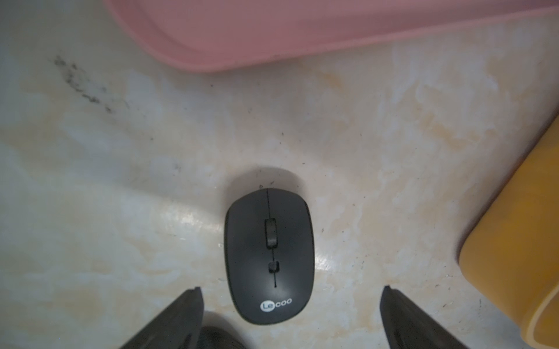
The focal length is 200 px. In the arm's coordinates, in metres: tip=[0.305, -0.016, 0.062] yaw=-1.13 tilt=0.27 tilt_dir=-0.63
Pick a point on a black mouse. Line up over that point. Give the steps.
Black mouse: pixel (268, 226)
Going straight down, the gripper lands at: (274, 255)
Gap right in the picture ≈ -0.003 m
Gap up in the picture ≈ 0.018 m
Picture right, in the arm's axes = (cos(yaw), sin(yaw)) = (cos(-1.13), sin(-1.13)) = (0.427, -0.904)
Picture up, in the arm's axes = (-sin(yaw), cos(yaw)) = (0.904, 0.427)
Move = gap right × picture right + gap up × picture up = -0.003 × (0.427, -0.904) + 0.018 × (0.904, 0.427) = (0.015, 0.010) m
New position = tip + move = (0.305, -0.016) + (0.015, 0.010) = (0.320, -0.006) m
Distance to move = √(0.015² + 0.010²) = 0.018 m
Lined up to begin with (within 0.02 m)? 0.018 < 0.02, so yes
